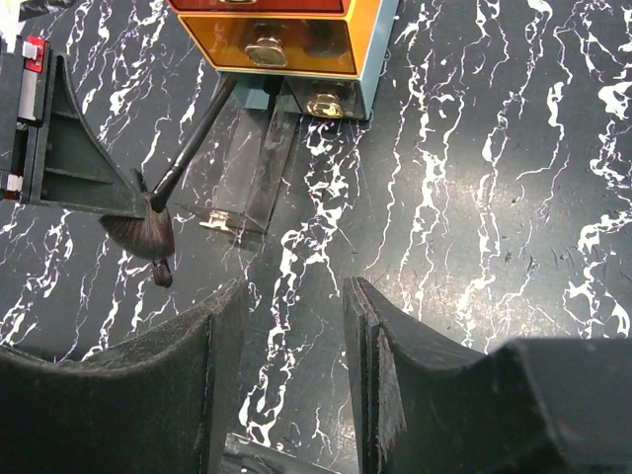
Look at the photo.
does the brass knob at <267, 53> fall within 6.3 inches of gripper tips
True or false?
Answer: false
